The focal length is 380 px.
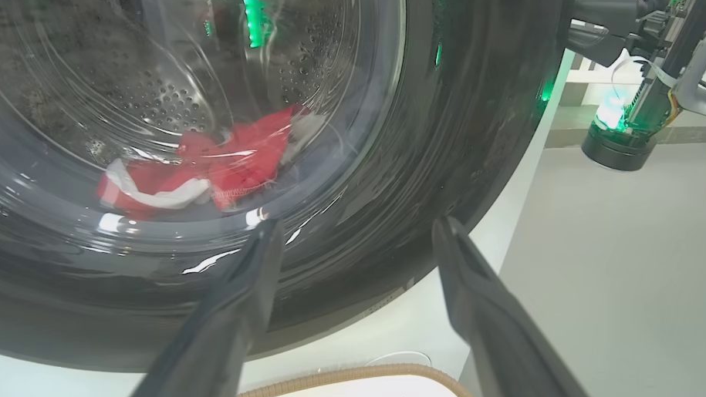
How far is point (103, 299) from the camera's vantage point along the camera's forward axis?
0.286 metres

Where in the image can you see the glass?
(133, 52)

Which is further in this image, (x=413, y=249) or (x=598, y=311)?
(x=598, y=311)

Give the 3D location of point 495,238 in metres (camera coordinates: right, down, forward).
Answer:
(0.146, 0.041, 0.381)

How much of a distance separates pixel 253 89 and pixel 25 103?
179 mm

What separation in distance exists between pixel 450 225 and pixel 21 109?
359mm

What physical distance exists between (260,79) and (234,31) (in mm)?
44

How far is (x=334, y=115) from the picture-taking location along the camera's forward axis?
32.2 cm

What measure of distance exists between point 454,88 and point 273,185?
179mm

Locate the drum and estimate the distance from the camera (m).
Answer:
(171,103), 0.331 m

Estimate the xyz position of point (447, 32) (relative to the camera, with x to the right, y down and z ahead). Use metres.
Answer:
(0.060, -0.105, 0.235)

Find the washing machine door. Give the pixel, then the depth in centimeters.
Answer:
(481, 91), 24.8 centimeters

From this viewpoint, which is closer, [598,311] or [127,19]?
[127,19]

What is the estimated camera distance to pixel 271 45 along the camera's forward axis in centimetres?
31.4

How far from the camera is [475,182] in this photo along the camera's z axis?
279 millimetres

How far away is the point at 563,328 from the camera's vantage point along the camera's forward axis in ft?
2.211

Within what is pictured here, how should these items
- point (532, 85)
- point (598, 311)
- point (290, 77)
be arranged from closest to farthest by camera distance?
1. point (532, 85)
2. point (290, 77)
3. point (598, 311)

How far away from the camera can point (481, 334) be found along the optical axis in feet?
0.232

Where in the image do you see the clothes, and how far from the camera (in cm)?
[211,164], 35.0 cm

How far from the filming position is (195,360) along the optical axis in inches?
2.62

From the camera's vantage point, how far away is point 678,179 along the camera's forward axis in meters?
1.242
